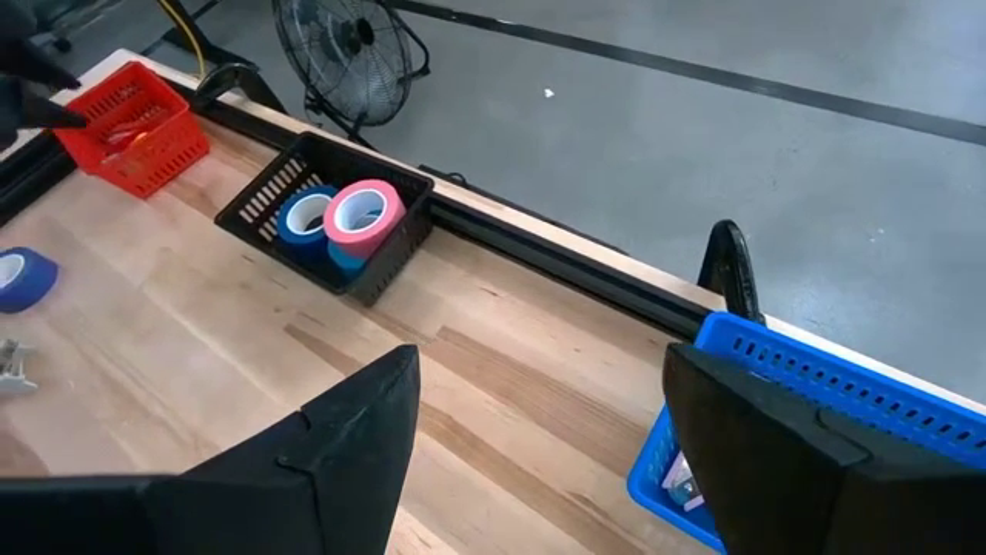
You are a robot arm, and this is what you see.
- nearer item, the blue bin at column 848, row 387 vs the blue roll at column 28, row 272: the blue bin
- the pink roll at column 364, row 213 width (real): 6.0 cm
